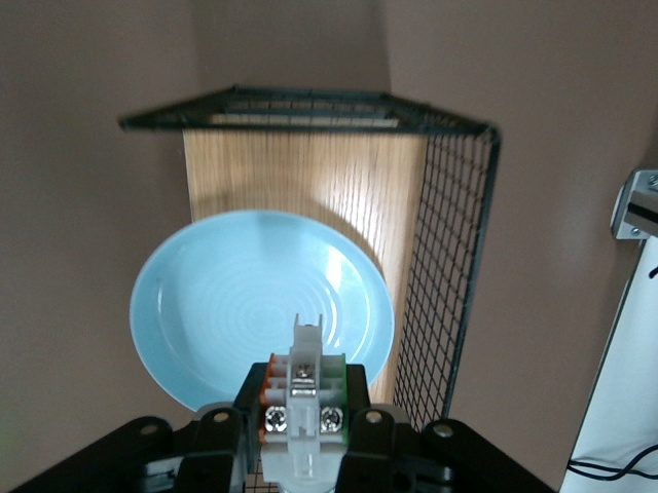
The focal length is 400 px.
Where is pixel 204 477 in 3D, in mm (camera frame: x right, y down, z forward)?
(-28, 49, 85)

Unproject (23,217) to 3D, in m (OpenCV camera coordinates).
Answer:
(-0.328, -0.036, 0.419)

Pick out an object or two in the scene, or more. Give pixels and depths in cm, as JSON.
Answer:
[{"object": "plate", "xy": [227, 299], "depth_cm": 28.8}, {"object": "button", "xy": [303, 401], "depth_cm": 12.7}]

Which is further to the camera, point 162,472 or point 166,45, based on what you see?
point 166,45

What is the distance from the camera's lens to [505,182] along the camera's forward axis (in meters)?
0.43

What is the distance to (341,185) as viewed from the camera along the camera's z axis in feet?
0.87

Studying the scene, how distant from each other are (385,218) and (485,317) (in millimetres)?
291

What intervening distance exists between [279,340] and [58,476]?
0.701ft

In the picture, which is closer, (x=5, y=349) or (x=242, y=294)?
(x=242, y=294)

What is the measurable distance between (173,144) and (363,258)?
0.25 m

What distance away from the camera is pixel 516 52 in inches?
14.86

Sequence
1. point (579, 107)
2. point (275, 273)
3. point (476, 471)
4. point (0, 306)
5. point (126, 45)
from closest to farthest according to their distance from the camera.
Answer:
point (476, 471) → point (275, 273) → point (126, 45) → point (579, 107) → point (0, 306)

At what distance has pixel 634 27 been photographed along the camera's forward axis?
0.37 m

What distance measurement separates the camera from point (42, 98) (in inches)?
14.72

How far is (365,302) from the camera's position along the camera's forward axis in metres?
0.29

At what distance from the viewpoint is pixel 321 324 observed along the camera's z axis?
0.520 ft

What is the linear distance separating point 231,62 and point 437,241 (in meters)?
0.26

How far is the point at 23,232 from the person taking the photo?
425 millimetres
